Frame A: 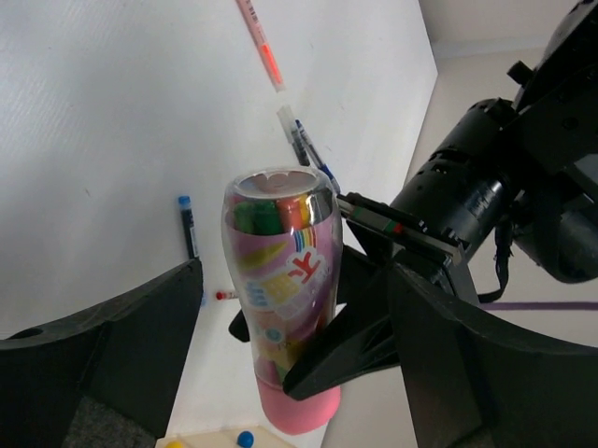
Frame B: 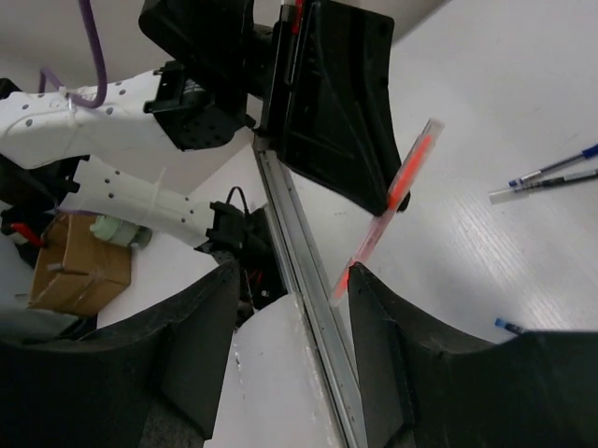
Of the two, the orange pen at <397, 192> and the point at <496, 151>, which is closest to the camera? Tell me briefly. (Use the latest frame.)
The nearer one is the orange pen at <397, 192>.
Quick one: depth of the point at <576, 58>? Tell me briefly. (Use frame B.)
48.3 cm or so.
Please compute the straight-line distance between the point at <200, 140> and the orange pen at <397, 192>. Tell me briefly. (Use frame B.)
approx 21.4 cm
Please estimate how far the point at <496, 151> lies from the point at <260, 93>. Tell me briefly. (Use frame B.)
About 37.1 cm.
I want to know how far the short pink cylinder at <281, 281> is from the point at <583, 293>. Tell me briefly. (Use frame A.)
I'd say 63.3 cm.
